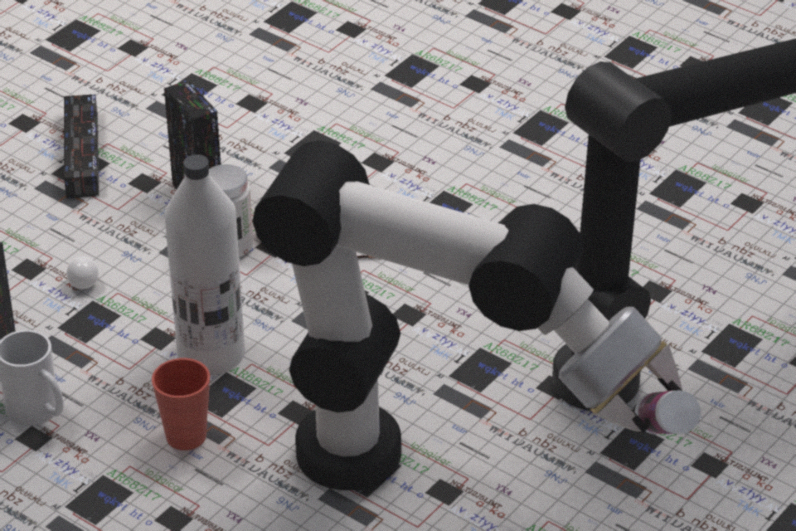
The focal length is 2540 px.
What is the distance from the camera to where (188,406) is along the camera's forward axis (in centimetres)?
309.3

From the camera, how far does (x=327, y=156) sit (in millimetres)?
2888

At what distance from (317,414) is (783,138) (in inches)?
36.01

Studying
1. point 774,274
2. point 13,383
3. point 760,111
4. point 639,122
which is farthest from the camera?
point 760,111

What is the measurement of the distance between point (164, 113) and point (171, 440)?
69.6 cm

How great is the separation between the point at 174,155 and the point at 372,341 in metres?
0.63

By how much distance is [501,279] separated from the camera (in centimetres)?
283.3

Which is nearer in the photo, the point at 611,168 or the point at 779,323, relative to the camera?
the point at 611,168

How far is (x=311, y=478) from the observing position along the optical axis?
3102mm

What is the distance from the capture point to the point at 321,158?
288.6 cm

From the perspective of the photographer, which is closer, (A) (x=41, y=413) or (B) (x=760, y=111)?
(A) (x=41, y=413)

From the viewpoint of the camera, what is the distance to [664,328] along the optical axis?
130.50 inches

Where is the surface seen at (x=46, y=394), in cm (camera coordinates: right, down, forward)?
(-43.8, 16.1, 317.0)

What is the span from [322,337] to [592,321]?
1.074 feet

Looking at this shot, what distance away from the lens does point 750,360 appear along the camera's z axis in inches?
128.59

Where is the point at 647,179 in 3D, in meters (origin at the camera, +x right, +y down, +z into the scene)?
(0.350, -0.120, 3.554)

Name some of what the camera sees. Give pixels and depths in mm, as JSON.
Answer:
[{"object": "bottle", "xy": [668, 411], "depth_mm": 2819}]

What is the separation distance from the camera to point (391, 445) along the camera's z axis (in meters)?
3.10
